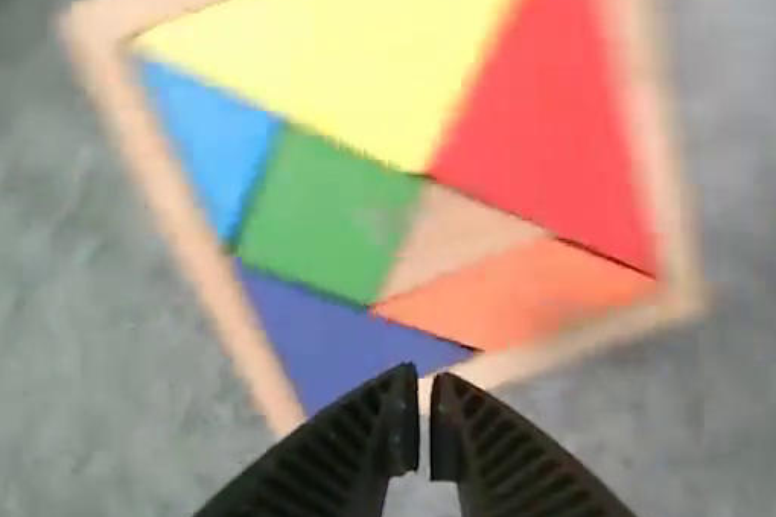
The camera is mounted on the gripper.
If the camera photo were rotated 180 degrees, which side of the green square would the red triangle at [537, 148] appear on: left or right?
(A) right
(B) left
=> (B) left
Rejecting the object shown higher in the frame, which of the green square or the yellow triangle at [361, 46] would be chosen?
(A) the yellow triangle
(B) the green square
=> (B) the green square
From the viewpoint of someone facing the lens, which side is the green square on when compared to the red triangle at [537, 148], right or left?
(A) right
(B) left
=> (A) right
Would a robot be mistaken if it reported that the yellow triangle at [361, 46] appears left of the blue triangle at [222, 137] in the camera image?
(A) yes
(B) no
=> (A) yes
